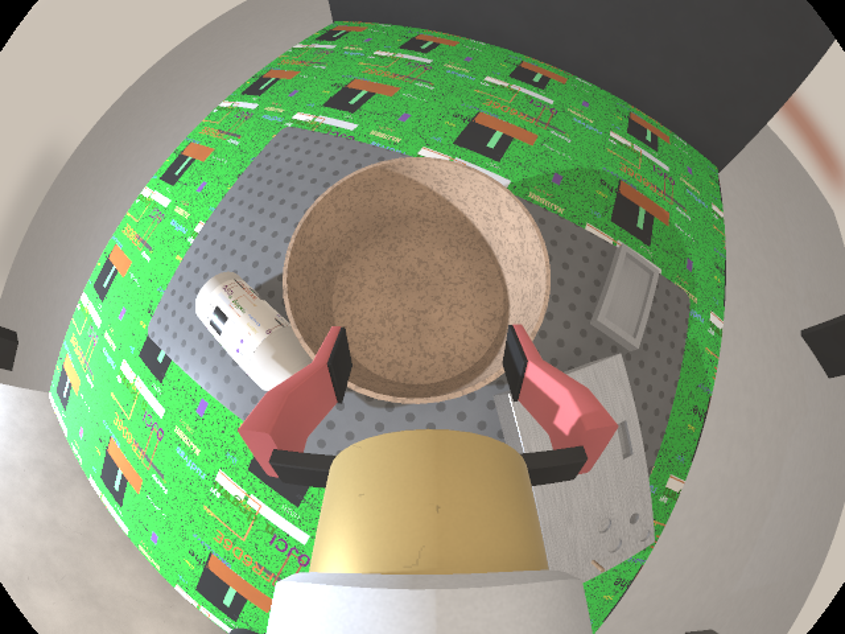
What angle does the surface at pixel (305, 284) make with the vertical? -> about 9°
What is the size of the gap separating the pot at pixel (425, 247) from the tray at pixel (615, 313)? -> about 9.3 centimetres
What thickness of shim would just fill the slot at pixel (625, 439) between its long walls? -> about 1.2 centimetres
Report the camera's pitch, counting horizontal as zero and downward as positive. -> about 75°
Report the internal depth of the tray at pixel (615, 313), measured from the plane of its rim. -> about 0.8 centimetres
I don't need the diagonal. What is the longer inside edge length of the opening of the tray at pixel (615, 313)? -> about 9.5 centimetres
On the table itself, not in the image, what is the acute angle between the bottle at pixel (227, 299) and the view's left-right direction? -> about 37°
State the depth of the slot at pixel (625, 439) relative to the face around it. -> about 1.1 centimetres
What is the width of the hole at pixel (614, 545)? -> about 1.6 centimetres
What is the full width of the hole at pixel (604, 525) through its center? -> about 1.5 centimetres
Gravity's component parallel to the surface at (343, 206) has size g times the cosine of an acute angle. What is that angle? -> about 8°
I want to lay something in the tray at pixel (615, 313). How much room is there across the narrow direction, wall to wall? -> about 4.6 centimetres
